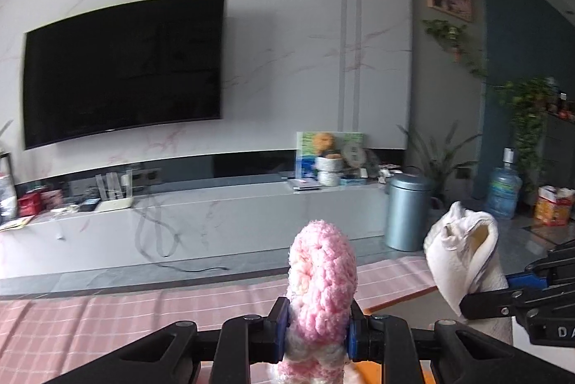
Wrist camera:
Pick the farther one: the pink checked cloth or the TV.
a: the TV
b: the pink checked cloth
a
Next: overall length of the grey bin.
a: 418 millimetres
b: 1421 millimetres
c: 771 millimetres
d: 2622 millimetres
a
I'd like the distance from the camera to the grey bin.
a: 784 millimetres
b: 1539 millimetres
b
